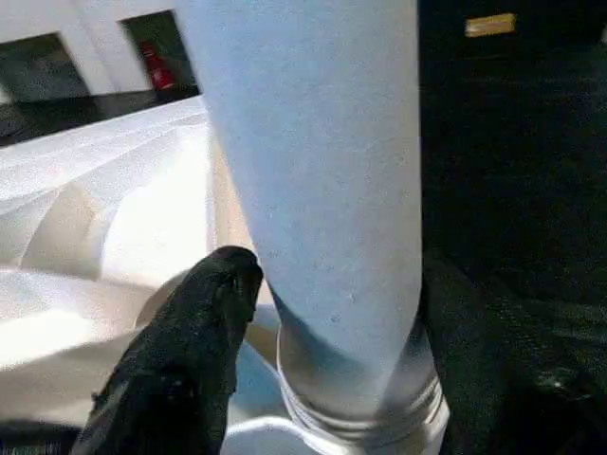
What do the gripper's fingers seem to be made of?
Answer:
rubber or soft plastic
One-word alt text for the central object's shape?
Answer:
Cylinder
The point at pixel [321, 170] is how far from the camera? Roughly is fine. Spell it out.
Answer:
six centimetres
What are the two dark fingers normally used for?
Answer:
gripping objects
